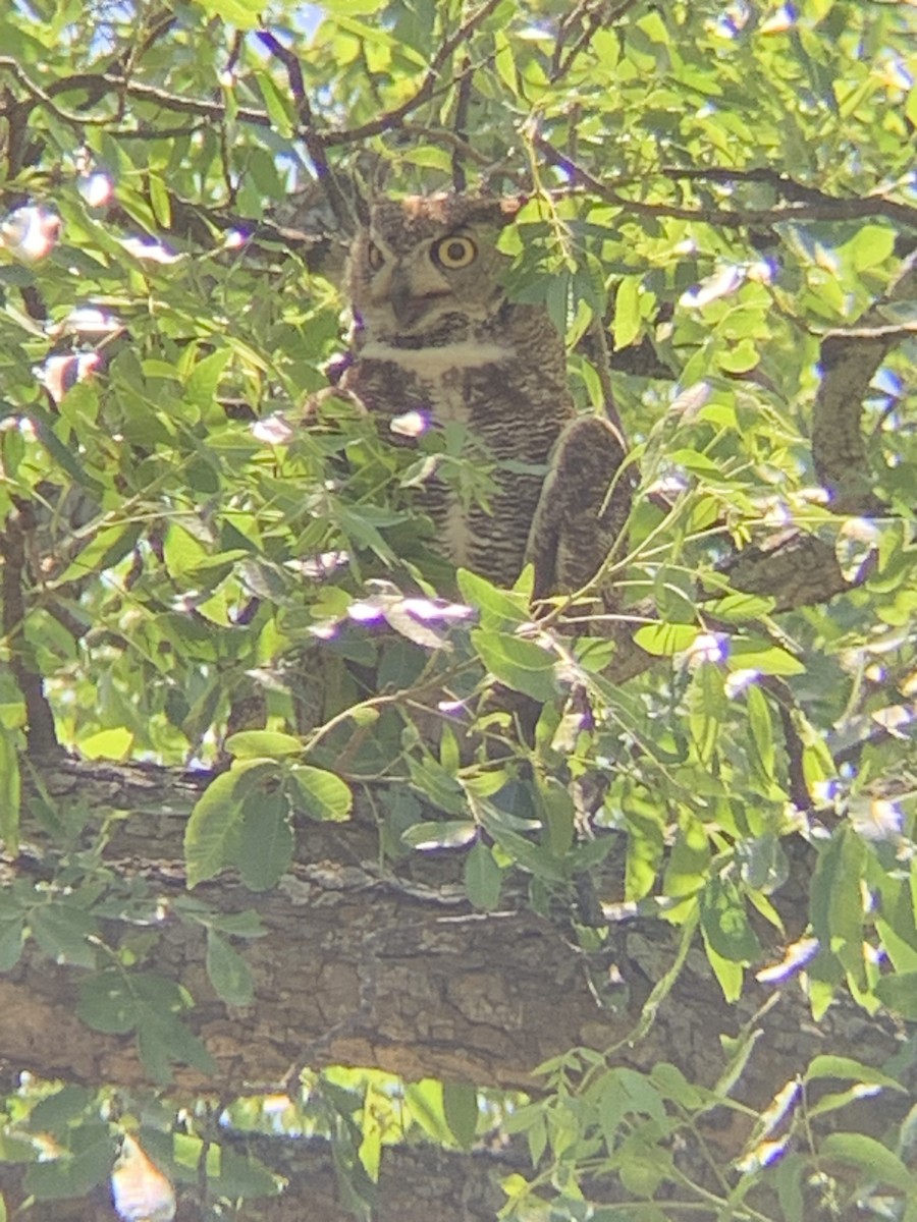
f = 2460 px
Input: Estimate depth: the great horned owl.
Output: Around 1.79 m.
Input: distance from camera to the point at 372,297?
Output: Depth: 1.76 m.
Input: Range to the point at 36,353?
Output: Around 1.26 m.
